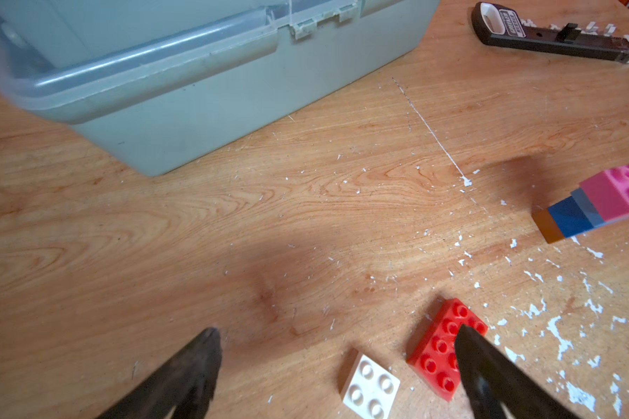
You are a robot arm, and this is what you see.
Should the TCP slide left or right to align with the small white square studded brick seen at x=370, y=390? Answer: Right
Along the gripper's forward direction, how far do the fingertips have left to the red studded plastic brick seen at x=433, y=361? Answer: Around 4.7 centimeters
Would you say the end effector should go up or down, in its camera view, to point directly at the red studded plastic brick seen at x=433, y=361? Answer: Down
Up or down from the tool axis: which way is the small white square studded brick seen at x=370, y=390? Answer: Down
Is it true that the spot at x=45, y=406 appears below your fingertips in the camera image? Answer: Yes
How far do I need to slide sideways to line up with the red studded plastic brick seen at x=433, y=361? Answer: 7.4 centimeters right
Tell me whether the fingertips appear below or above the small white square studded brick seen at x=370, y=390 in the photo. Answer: Above
